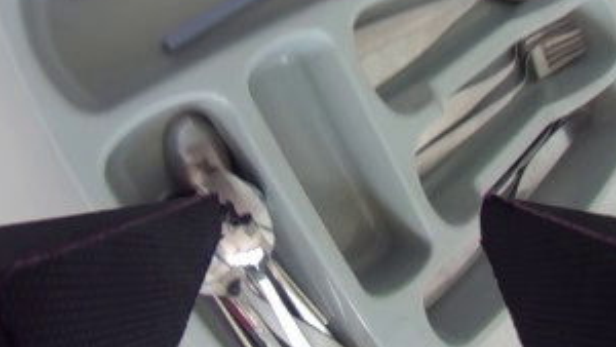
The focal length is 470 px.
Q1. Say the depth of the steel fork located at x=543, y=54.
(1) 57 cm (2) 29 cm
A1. (2) 29 cm

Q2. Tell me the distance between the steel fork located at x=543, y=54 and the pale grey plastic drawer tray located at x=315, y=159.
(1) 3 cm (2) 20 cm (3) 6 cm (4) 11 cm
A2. (2) 20 cm

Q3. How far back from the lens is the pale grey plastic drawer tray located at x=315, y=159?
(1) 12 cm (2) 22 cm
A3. (2) 22 cm

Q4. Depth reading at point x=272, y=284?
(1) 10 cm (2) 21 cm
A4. (2) 21 cm

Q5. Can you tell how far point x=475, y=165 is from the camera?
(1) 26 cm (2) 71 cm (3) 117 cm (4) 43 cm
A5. (1) 26 cm

